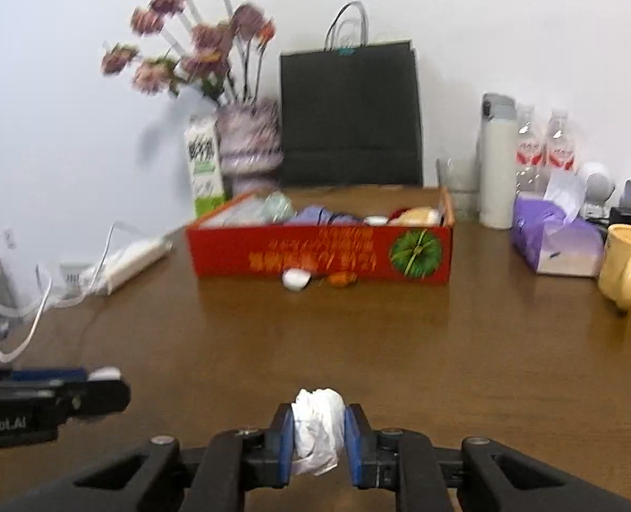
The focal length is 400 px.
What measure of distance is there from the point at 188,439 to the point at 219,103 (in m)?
0.678

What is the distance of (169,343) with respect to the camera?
0.357m

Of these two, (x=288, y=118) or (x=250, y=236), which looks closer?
(x=250, y=236)

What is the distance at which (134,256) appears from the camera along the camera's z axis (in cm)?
54.9

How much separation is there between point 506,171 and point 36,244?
1.541 meters

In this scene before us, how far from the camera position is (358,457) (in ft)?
0.283

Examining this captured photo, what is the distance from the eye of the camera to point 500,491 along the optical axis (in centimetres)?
5.8

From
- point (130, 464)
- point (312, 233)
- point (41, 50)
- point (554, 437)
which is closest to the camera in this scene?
point (130, 464)

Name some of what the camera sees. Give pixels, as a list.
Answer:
- crumpled white tissue wad (317,429)

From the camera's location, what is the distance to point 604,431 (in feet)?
0.643

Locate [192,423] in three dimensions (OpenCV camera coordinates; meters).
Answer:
(-0.087, 0.115, 0.250)

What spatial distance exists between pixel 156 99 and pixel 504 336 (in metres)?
0.946

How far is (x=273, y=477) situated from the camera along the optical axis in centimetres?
8.2

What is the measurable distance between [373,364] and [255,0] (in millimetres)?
803

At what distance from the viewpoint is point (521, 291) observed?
401 mm

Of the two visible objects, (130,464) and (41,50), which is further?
(41,50)

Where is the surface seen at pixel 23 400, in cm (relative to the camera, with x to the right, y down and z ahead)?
(-10.7, 4.7, 10.7)

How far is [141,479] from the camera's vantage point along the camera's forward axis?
0.207 feet
